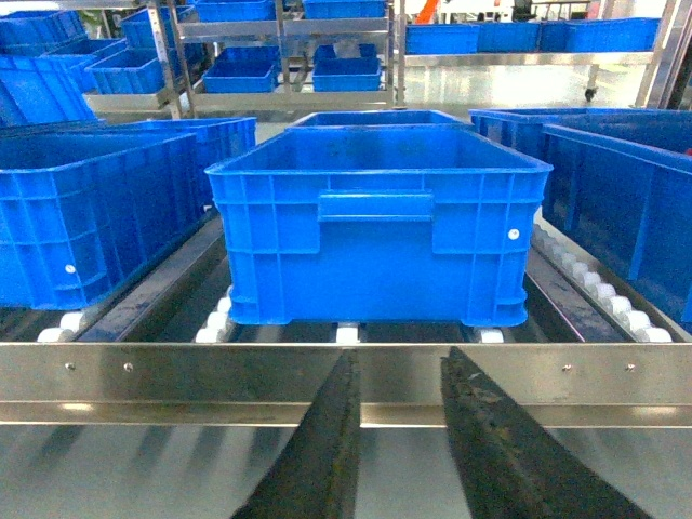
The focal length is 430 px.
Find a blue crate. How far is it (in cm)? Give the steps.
Pixel: (344, 221)
Opposite edges: (223, 223), (530, 225)
Apparent span = sqrt((530 - 223)**2 + (225 - 223)**2) = 307 px
Actual span ~ 29.3 cm
Distance = focal length * actual span / apparent span = 430 * 29.3 / 307 = 41.0 cm
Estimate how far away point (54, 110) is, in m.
1.089
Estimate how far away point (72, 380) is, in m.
0.412
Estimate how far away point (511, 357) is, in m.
0.390
